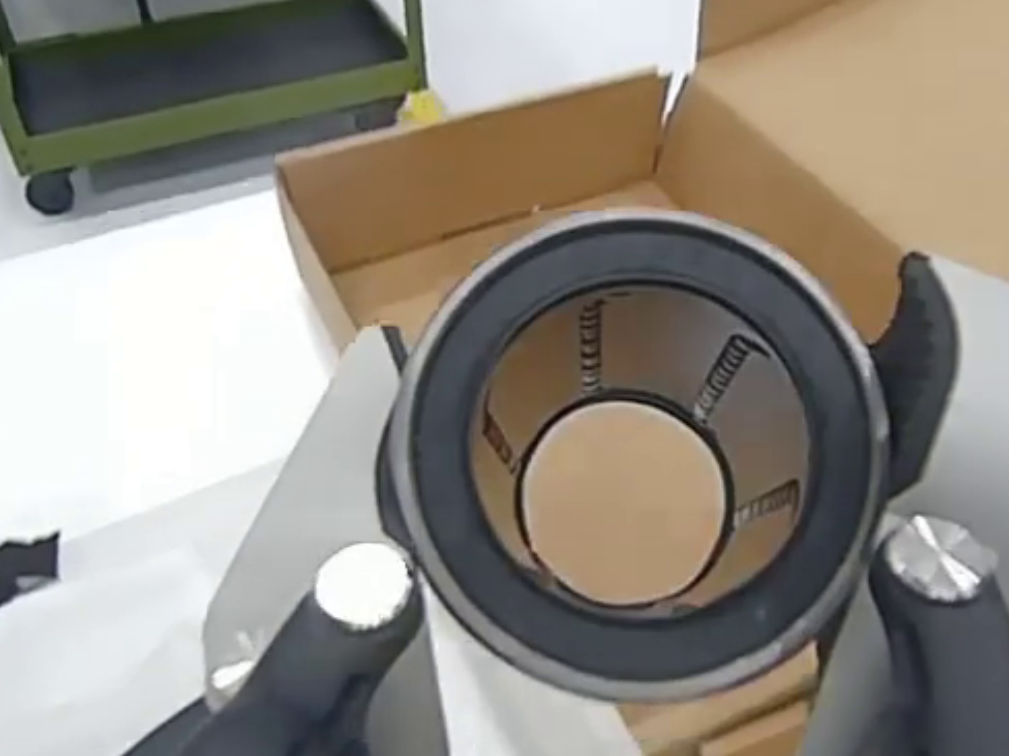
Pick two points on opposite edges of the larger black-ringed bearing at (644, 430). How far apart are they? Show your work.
True span ≈ 4.9 cm
Edge pixels: (574, 691), (702, 220)
Apparent span = sqrt((702 - 574)^2 + (691 - 220)^2) = 488 px
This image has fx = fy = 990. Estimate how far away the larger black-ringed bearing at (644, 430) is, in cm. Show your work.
Depth = focal length * true span / apparent span = 990 * 4.9 / 488 = 9.9 cm
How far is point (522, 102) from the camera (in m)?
0.483
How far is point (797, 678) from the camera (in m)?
0.266
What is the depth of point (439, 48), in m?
1.782
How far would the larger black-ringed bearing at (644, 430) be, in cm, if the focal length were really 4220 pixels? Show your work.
Depth = focal length * true span / apparent span = 4220 * 4.9 / 488 = 42.4 cm
